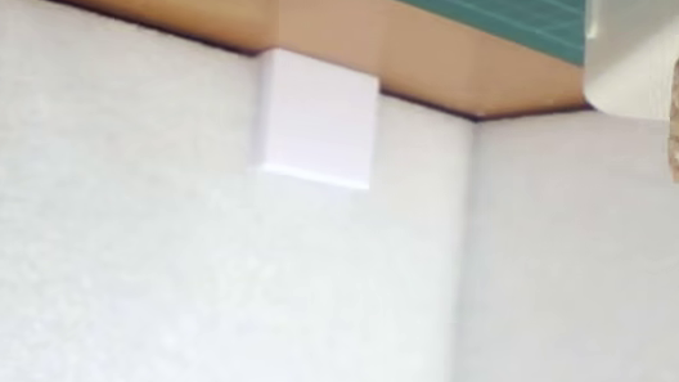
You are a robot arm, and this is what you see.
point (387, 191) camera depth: 56 cm
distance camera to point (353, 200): 55 cm
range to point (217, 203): 49 cm
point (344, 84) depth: 53 cm
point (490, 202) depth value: 59 cm
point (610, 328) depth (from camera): 52 cm
